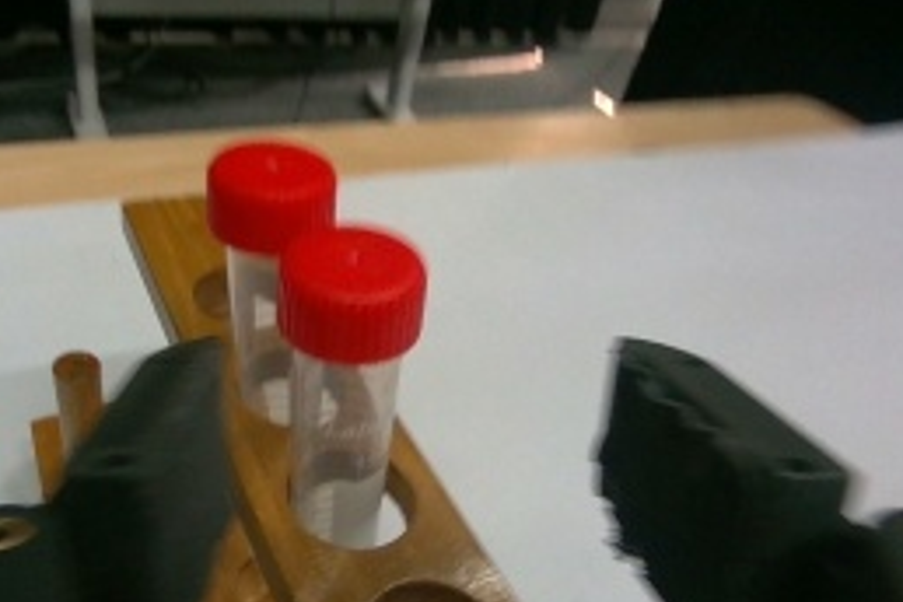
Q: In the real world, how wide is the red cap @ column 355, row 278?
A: about 0.8 inches
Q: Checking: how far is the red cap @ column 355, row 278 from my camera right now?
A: about 4.0 inches
